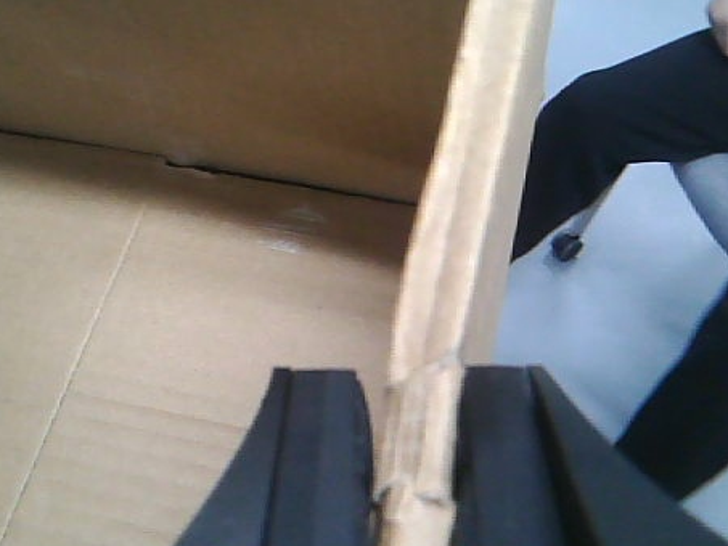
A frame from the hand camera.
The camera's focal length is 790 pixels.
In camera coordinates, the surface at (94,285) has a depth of 341mm.
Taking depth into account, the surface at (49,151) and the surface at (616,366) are 894mm apart.
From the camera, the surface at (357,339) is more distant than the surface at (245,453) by 227mm.
